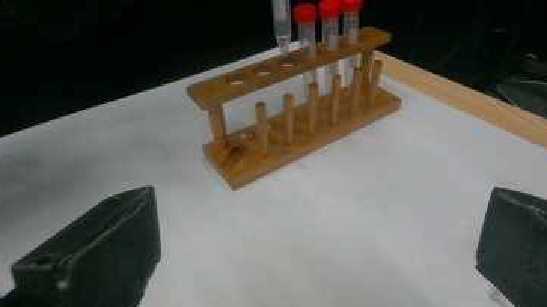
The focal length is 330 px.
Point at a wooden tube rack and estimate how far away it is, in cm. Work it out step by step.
Pixel: (246, 154)
Opposite edges: (215, 136), (377, 80)
Size in pixels = sqrt((377 - 215)^2 + (136 - 80)^2) = 171 px
Real size: about 19.1 cm
Depth = focal length * real size / size in pixels = 330 * 19.1 / 171 = 36.9 cm
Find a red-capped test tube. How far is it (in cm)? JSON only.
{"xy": [305, 15], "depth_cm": 30.8}
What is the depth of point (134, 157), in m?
0.366
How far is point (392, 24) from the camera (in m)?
1.447
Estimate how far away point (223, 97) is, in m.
0.292
